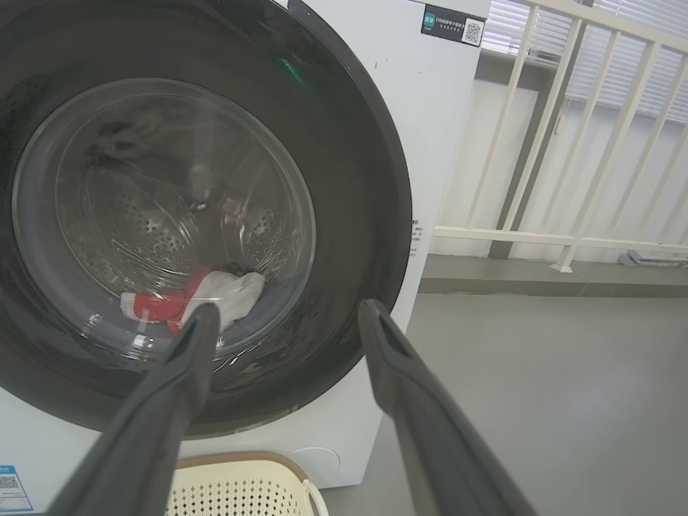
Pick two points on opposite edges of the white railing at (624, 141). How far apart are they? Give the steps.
Real size ≈ 94.6 cm
Endpoints: (596, 247), (654, 29)
Size in the image = √((654 - 596)² + (247 - 29)²) = 226 px
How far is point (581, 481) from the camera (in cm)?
70.9
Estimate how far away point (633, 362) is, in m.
1.15
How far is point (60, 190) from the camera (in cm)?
37.8
